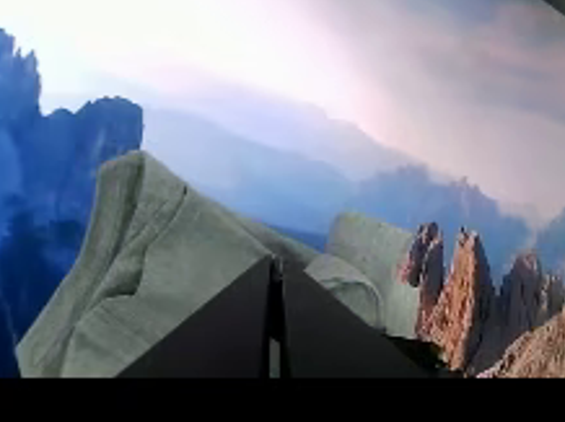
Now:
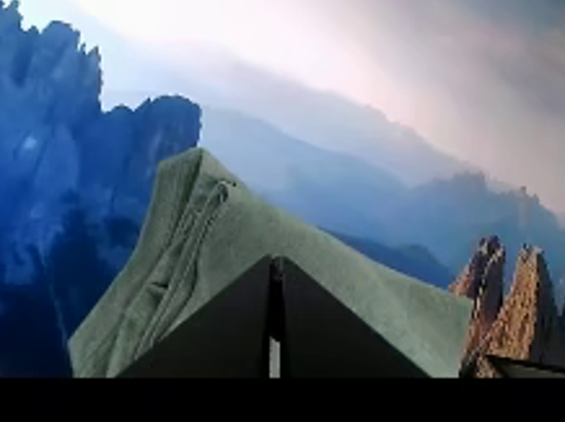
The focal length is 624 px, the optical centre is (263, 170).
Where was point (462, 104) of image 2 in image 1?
[402, 98]
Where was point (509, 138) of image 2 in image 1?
[450, 130]
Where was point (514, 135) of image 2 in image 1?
[455, 128]
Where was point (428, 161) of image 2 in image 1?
[371, 155]
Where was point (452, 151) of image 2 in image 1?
[394, 145]
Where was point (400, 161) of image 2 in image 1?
[342, 156]
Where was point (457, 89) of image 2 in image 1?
[397, 83]
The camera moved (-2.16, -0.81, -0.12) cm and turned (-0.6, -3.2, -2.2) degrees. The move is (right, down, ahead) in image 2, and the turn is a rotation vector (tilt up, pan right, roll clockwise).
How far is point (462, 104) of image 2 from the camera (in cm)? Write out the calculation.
Same point in image 1: (402, 98)
Lens distortion: small
With the camera's turn undone = (402, 98) rotated by (0.6, 3.2, 2.2) degrees = (442, 96)
Shift in x = 442 - 462 = -20 px
Pixels from centre = 442 - 263 = 179 px
Depth = (focal length * move right - pixels from centre * move ahead) / shift = (624 * (-2.16) - 179 * (-0.12)) / (-20) = (-1347.84 - (-21.48)) / (-20) = -1326.36 / (-20) = 66.3 cm
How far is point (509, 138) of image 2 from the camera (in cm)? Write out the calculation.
Same point in image 1: (450, 130)
Lens distortion: small
With the camera's turn undone = (450, 130) rotated by (0.6, 3.2, 2.2) degrees = (490, 131)
Shift in x = 490 - 509 = -19 px
Pixels from centre = 490 - 263 = 227 px
Depth = (focal length * move right - pixels from centre * move ahead) / shift = (624 * (-2.16) - 227 * (-0.12)) / (-19) = (-1347.84 - (-27.24)) / (-19) = -1320.6 / (-19) = 69.5 cm
